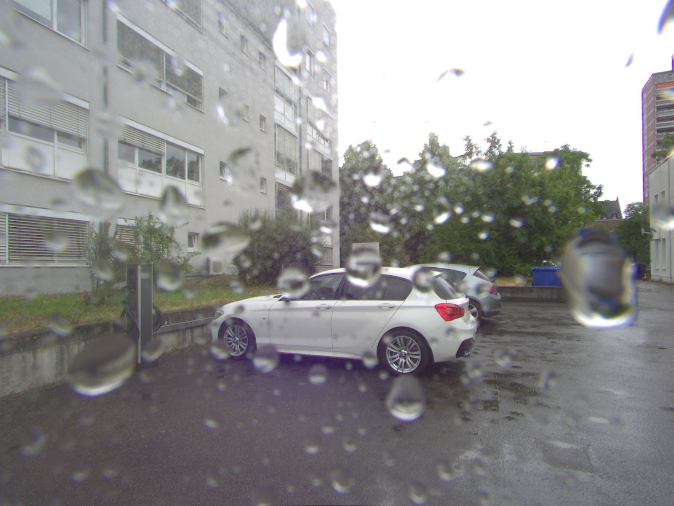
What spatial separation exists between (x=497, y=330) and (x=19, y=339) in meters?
8.93

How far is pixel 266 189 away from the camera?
21464mm

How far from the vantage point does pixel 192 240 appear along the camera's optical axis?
16.3 m

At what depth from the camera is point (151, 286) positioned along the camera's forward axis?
235 inches

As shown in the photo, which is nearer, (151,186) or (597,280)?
(151,186)

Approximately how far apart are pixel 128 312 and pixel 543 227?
72.1 ft

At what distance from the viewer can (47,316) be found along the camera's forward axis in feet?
20.1

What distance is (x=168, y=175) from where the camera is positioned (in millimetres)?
14845

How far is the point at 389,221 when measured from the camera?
136 feet

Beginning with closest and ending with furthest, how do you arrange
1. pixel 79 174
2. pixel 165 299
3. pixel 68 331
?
pixel 68 331 → pixel 165 299 → pixel 79 174

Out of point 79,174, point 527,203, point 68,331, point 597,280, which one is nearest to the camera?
point 68,331

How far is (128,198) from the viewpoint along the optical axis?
42.5ft

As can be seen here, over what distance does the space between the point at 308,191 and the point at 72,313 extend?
20.8 metres

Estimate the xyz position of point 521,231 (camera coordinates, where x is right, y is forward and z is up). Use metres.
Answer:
(9.81, 22.23, 1.11)

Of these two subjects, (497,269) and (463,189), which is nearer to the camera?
(497,269)

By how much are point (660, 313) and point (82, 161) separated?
17.1 metres

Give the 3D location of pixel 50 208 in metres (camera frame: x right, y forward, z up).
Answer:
(-7.42, 10.60, 1.10)

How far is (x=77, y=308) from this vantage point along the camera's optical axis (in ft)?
23.0

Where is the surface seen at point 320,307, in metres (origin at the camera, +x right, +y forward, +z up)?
(-0.24, 5.95, -0.75)

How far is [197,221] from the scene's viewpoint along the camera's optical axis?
16071 mm

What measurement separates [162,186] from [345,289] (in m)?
11.1

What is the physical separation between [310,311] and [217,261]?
1130 centimetres
